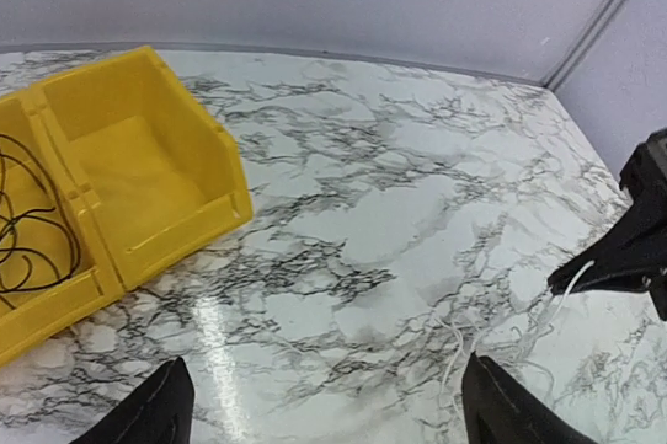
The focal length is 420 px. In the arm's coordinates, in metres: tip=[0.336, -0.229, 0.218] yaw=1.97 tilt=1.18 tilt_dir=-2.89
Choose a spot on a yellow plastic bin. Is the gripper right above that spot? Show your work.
Yellow plastic bin: at (148, 159)
Spot straight below the gripper: (226, 435)
Error right in the picture ≈ -0.101 m
Error up in the picture ≈ 0.225 m
Picture right, in the arm's axes = (cos(yaw), sin(yaw)) = (cos(1.97), sin(1.97)) = (-0.389, 0.921)
Picture up, in the arm's axes = (-sin(yaw), cos(yaw)) = (-0.921, -0.389)
Move = error right * picture right + error up * picture up = -0.101 * (-0.389, 0.921) + 0.225 * (-0.921, -0.389) = (-0.168, -0.181) m
Target = tip + move = (0.336, -0.229) + (-0.168, -0.181) = (0.168, -0.410) m
Distance to move = sqrt((-0.168)^2 + (-0.181)^2) = 0.247 m
Lined up (within 0.02 m)? 0.247 >= 0.02, so no
